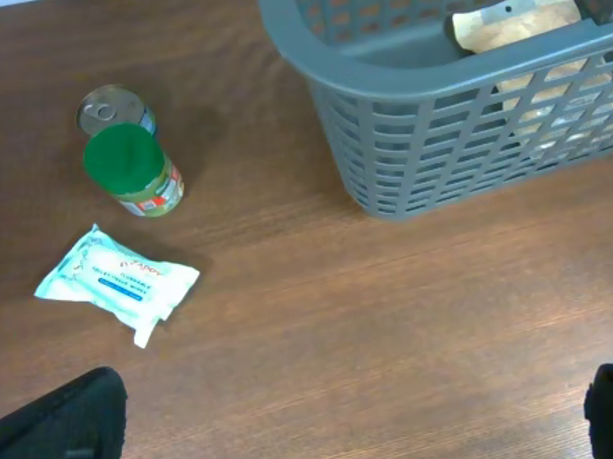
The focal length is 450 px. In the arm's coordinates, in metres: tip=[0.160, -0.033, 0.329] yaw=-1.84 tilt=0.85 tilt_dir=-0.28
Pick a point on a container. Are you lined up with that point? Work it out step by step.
Container: at (129, 167)
Where the gripper would land, going straight down: (364, 413)
Error right in the image ≈ -0.222 m
Error up in the image ≈ 0.207 m
Image right, in the arm's axes = (cos(yaw), sin(yaw)) = (cos(-1.84), sin(-1.84)) = (-0.266, -0.964)
Image up, in the arm's axes = (-sin(yaw), cos(yaw)) = (0.964, -0.266)
Move = error right × image right + error up × image up = -0.222 × (-0.266, -0.964) + 0.207 × (0.964, -0.266) = (0.259, 0.159) m
Goal = tip + move = (0.160, -0.033) + (0.259, 0.159) = (0.419, 0.126) m
Length of the move = √(0.259² + 0.159²) = 0.304 m
Lined up (within 0.02 m)? 0.304 ≥ 0.02, so no
